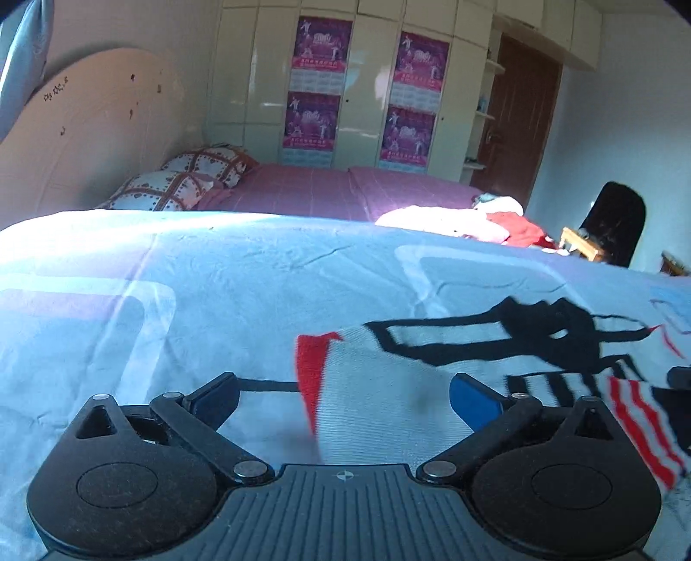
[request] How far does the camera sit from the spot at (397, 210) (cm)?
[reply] About 121 centimetres.
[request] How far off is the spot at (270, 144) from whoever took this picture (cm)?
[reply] About 225 centimetres.
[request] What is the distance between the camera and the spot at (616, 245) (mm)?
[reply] About 1988 millimetres.
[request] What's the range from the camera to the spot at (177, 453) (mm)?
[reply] About 60 millimetres.
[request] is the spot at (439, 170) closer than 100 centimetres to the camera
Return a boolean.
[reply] False
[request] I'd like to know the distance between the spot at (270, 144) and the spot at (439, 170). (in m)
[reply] About 1.40 metres.
